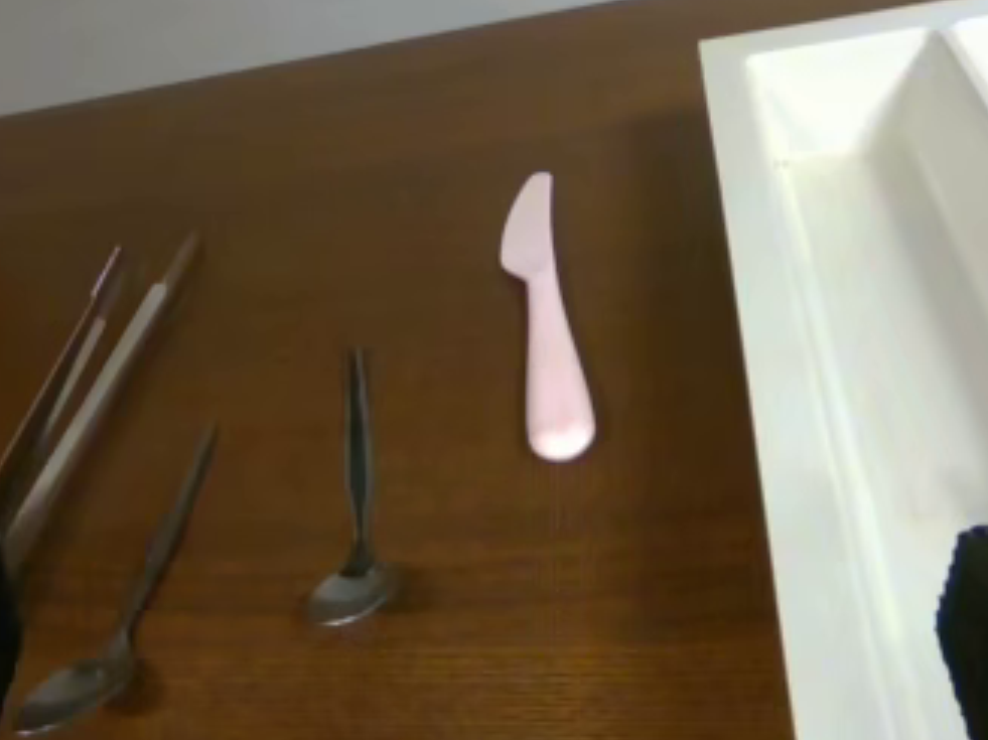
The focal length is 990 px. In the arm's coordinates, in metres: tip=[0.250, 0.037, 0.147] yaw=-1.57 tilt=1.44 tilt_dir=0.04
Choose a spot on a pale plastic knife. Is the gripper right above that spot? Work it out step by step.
Pale plastic knife: at (560, 421)
Spot straight below the gripper: below the picture
Error right in the picture ≈ -0.012 m
Error up in the picture ≈ 0.169 m
Picture right, in the arm's axes = (cos(yaw), sin(yaw)) = (cos(-1.57), sin(-1.57)) = (0.001, -1.000)
Picture up, in the arm's axes = (-sin(yaw), cos(yaw)) = (1.000, 0.001)
Move = error right · picture right + error up · picture up = -0.012 · (0.001, -1.000) + 0.169 · (1.000, 0.001) = (0.169, 0.012) m
Target = tip + move = (0.250, 0.037) + (0.169, 0.012) = (0.419, 0.049) m
Length of the move = √(0.169² + 0.012²) = 0.169 m
Lined up (within 0.02 m)? 0.169 ≥ 0.02, so no
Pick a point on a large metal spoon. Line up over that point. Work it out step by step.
Large metal spoon: at (98, 678)
Spot straight below the gripper: below the picture
Error right in the picture ≈ -0.153 m
Error up in the picture ≈ 0.102 m
Picture right, in the arm's axes = (cos(yaw), sin(yaw)) = (cos(-1.57), sin(-1.57)) = (0.001, -1.000)
Picture up, in the arm's axes = (-sin(yaw), cos(yaw)) = (1.000, 0.001)
Move = error right · picture right + error up · picture up = -0.153 · (0.001, -1.000) + 0.102 · (1.000, 0.001) = (0.102, 0.153) m
Target = tip + move = (0.250, 0.037) + (0.102, 0.153) = (0.352, 0.190) m
Length of the move = √(0.102² + 0.153²) = 0.184 m
Lined up already (within 0.02 m)? 0.184 ≥ 0.02, so no
